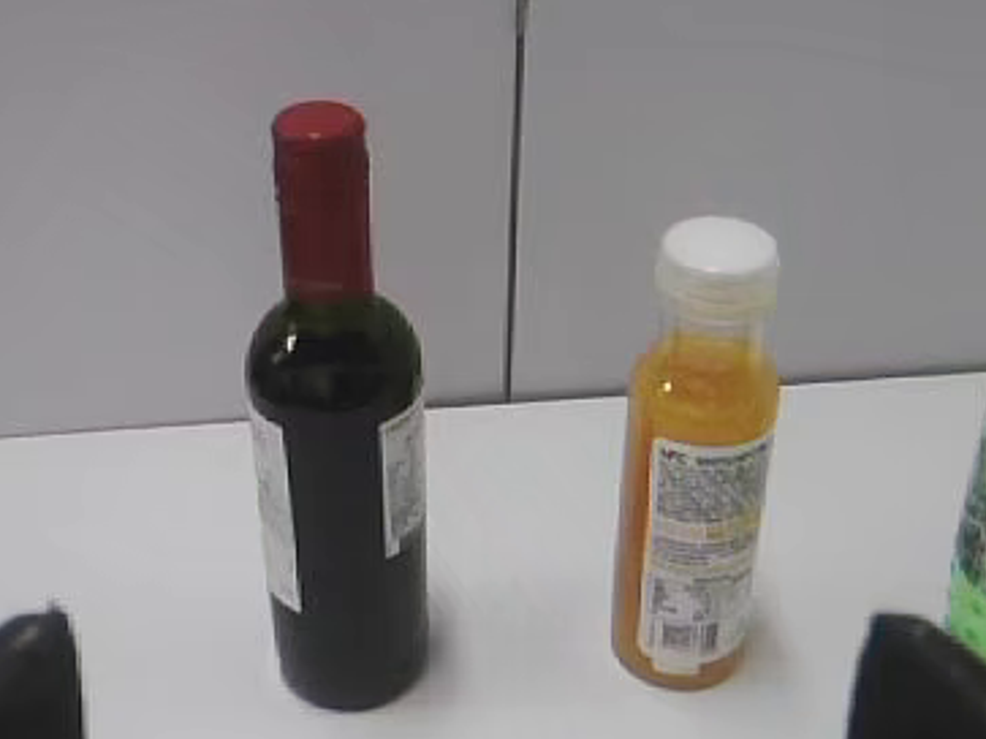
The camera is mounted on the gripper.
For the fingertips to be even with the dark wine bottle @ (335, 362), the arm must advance 27.9 cm.
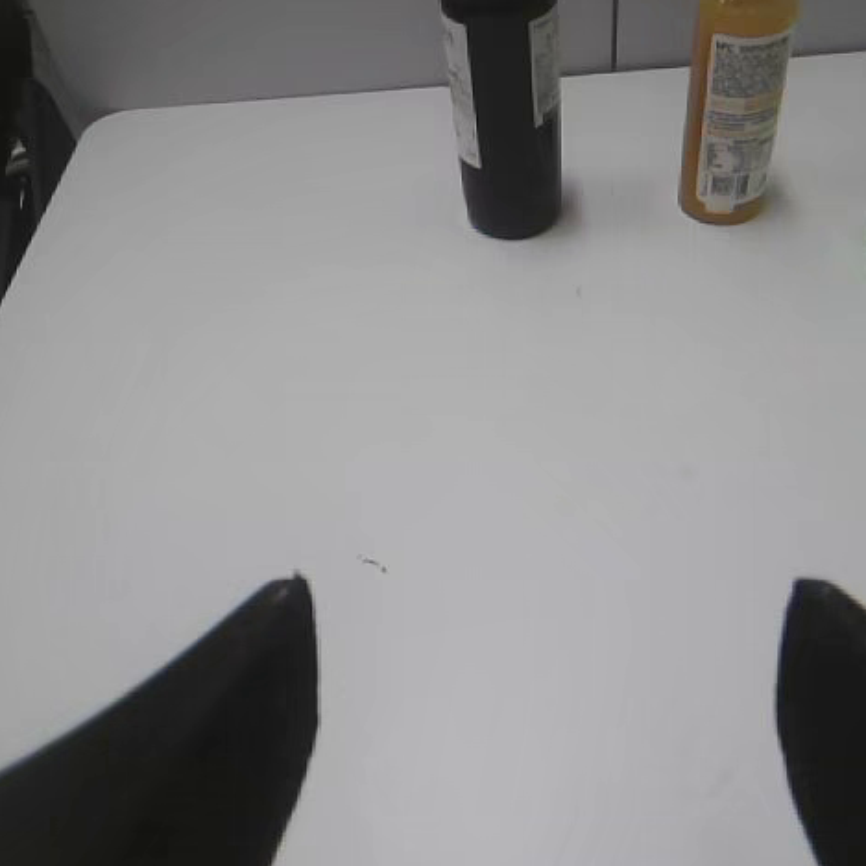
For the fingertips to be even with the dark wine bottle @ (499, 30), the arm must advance 38.4 cm.
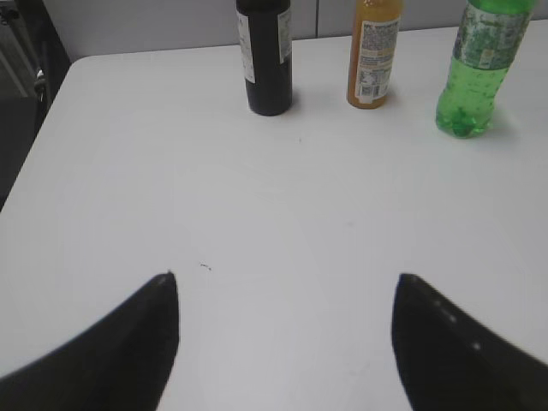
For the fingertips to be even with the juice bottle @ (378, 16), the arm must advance 38.3 cm.
